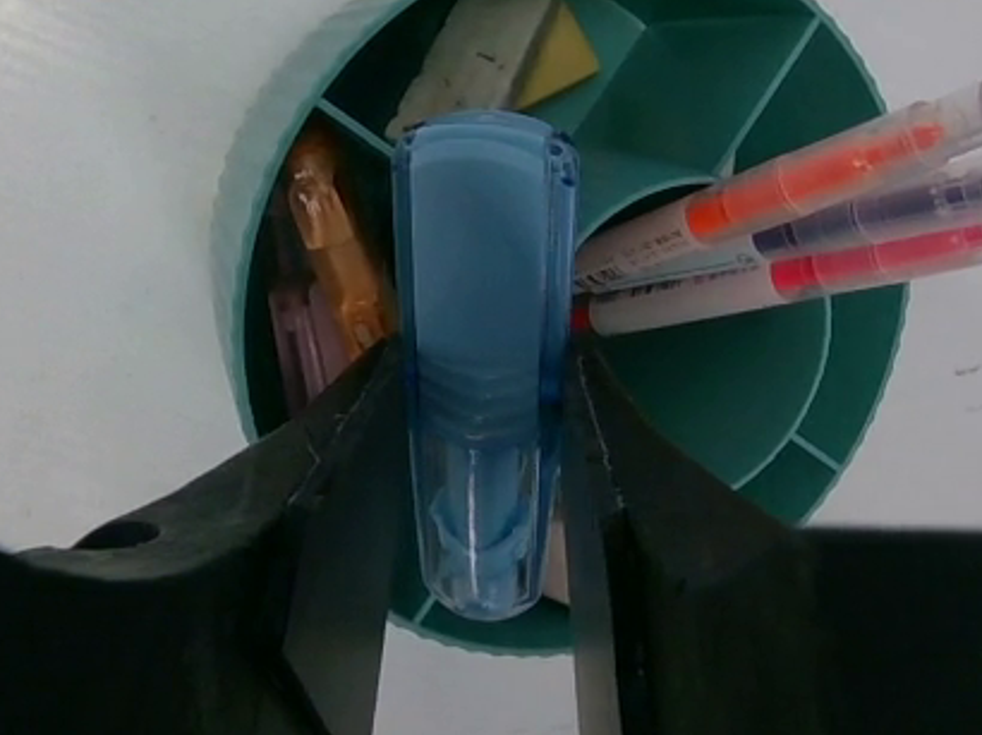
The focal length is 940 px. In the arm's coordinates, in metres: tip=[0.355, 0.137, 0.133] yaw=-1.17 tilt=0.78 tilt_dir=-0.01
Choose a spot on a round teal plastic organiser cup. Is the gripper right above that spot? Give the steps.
Round teal plastic organiser cup: at (724, 70)
Going straight down, the gripper lands at: (482, 365)
Gap right in the picture ≈ 0.071 m
Gap up in the picture ≈ 0.047 m
Picture right, in the arm's axes = (cos(yaw), sin(yaw)) = (cos(-1.17), sin(-1.17)) = (0.390, -0.921)
Picture up, in the arm's axes = (-sin(yaw), cos(yaw)) = (0.921, 0.390)
Move = gap right × picture right + gap up × picture up = 0.071 × (0.390, -0.921) + 0.047 × (0.921, 0.390) = (0.071, -0.047) m
New position = tip + move = (0.355, 0.137) + (0.071, -0.047) = (0.426, 0.090) m
Distance to move = √(0.071² + (-0.047)²) = 0.085 m
Lined up (within 0.02 m)? 0.085 ≥ 0.02, so no
